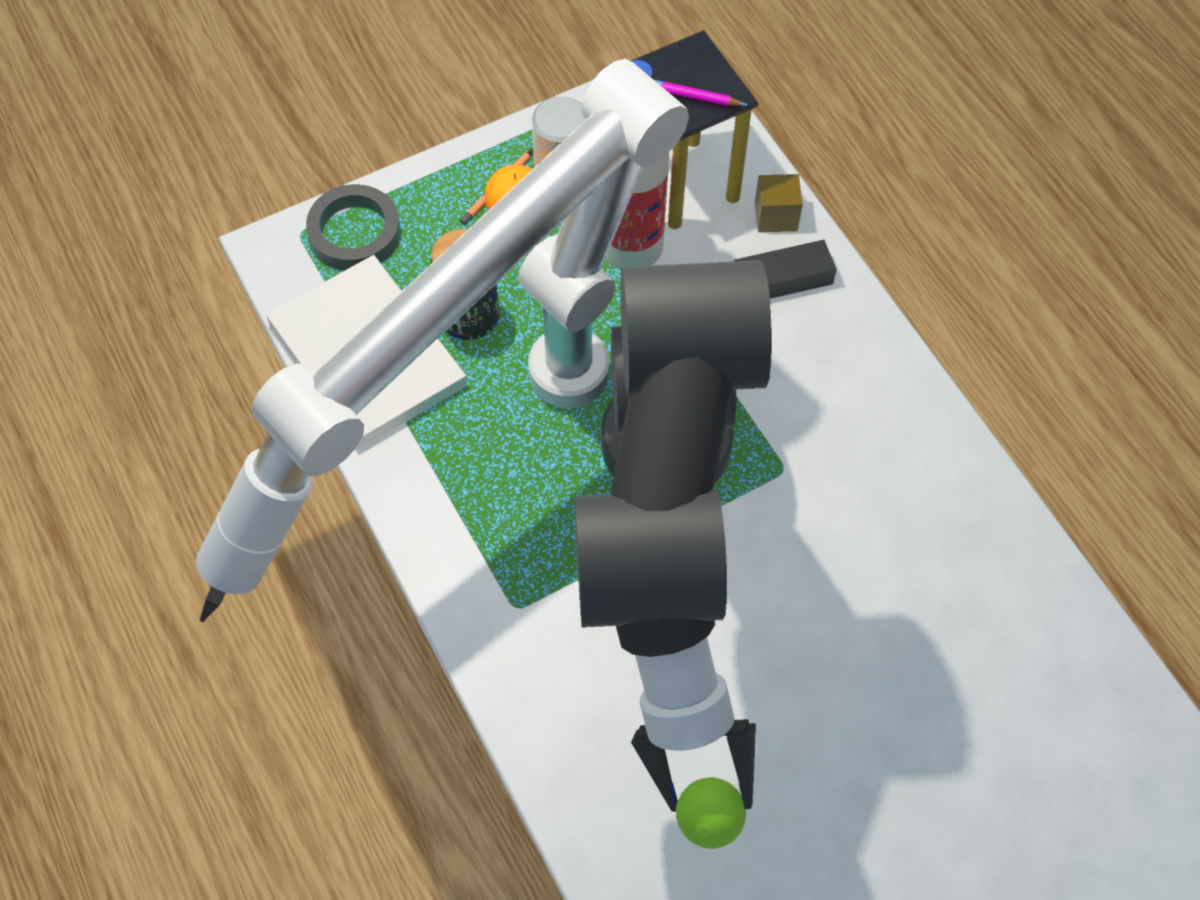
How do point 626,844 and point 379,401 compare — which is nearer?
point 626,844

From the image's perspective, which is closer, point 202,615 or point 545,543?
point 202,615

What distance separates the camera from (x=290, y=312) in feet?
5.92

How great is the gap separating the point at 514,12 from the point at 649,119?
1.78 metres

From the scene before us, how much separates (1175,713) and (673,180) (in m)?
0.78

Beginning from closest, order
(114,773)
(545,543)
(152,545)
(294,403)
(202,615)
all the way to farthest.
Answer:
(294,403), (202,615), (545,543), (114,773), (152,545)

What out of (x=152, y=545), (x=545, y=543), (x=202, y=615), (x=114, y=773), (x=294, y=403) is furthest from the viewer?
(x=152, y=545)

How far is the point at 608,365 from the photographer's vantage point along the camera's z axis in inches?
69.48

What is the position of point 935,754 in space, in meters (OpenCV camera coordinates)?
(0.334, 0.303, 1.594)

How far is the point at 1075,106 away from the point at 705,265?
192.6 cm

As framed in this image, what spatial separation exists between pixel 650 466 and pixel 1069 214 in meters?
1.84

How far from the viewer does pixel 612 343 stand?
5.303 ft

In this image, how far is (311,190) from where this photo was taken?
2.92 m

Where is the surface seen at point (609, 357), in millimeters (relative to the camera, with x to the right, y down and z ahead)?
(11, -104, 1806)

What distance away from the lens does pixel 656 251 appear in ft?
6.06

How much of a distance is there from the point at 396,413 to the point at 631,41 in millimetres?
1563

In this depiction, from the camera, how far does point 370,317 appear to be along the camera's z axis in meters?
1.80

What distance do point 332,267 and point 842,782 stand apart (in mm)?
821

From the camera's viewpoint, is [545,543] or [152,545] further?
[152,545]

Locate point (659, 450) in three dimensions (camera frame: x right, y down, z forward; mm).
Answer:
(49, 0, 1304)

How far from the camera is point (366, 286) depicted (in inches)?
71.73

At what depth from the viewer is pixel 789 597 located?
1672 mm

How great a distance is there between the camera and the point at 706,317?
1.31 m
